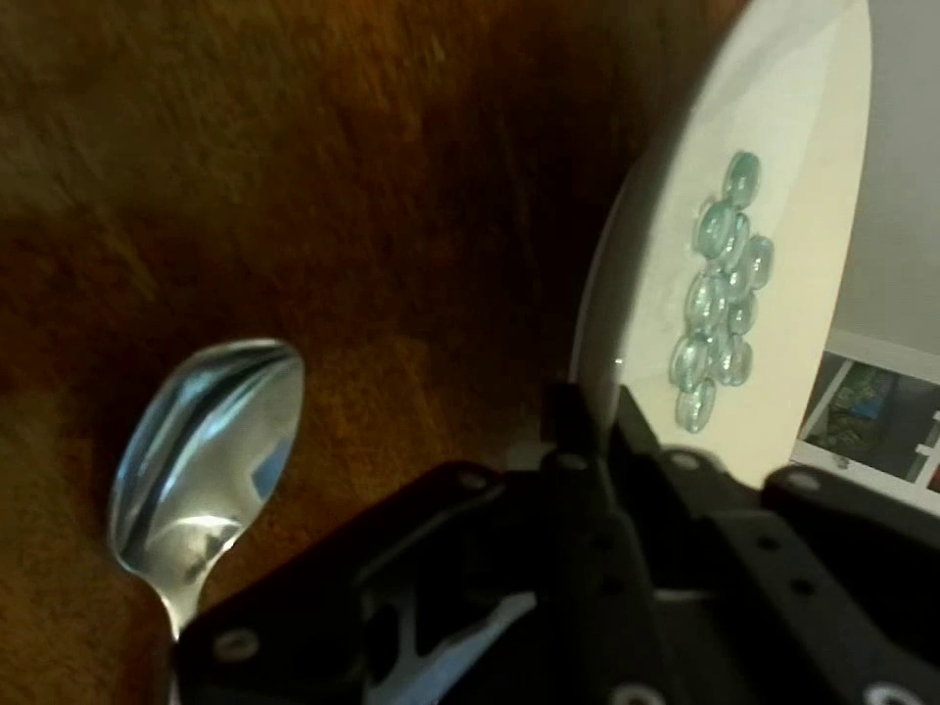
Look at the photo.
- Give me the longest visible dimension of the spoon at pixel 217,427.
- My estimate is 2.2 inches.
